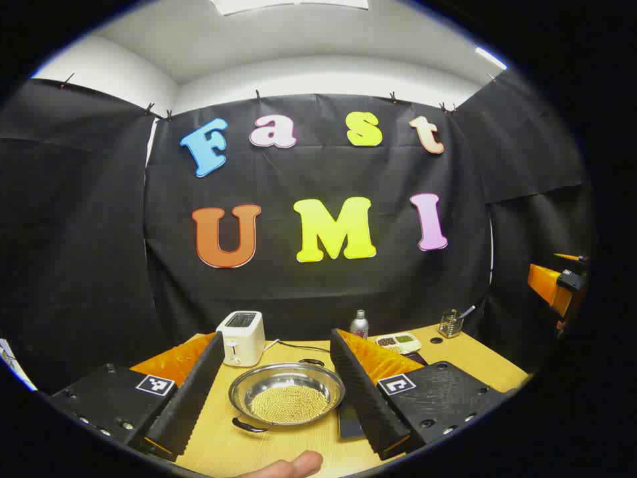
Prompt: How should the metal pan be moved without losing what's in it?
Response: Hold it by its handles and keep it level so the small yellowish pieces don't spill.

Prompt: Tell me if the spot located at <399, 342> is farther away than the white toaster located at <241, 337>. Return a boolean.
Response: True

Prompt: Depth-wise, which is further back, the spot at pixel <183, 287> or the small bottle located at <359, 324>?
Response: The spot at pixel <183, 287>.

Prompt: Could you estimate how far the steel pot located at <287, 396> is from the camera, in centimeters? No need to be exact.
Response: 38 cm.

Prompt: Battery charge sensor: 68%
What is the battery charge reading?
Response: 68%

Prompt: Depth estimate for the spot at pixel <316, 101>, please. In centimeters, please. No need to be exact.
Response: 97 cm.

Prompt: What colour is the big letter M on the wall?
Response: The letter M is yellow.

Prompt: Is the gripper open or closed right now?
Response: It's open.

